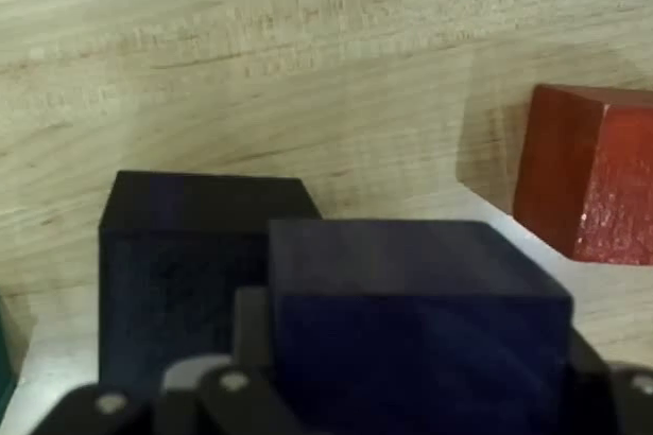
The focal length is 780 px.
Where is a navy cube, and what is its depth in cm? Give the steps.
Location: (418, 313)
Opposite edges: (276, 365), (562, 370)
Size in pixels = sqrt((562 - 276)**2 + (370 - 365)**2) = 286 px
Real size ~ 5.0 cm
Depth = focal length * real size / size in pixels = 780 * 5.0 / 286 = 13.6 cm
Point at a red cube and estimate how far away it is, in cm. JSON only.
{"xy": [636, 156], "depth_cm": 23.4}
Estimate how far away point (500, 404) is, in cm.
13.5
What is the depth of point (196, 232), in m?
0.217
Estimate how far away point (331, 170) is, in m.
0.284
